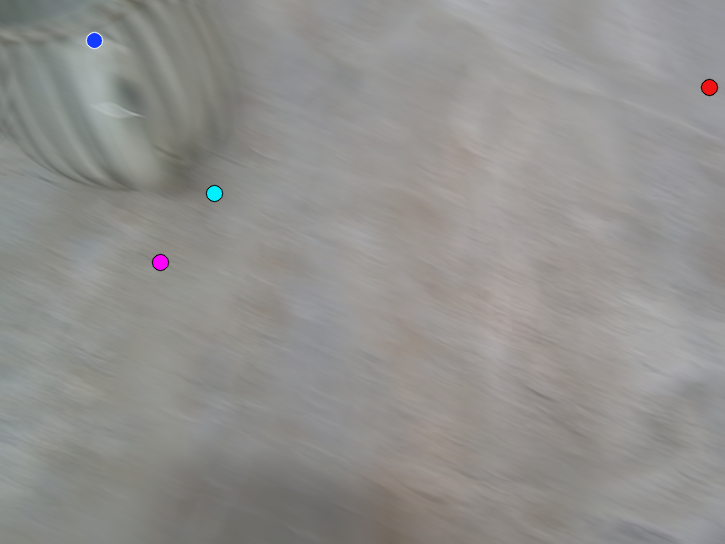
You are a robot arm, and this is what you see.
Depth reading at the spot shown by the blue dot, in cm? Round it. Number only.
21
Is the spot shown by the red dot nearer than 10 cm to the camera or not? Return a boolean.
false
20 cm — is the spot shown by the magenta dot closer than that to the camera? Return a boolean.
false
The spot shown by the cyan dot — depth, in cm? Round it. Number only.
26
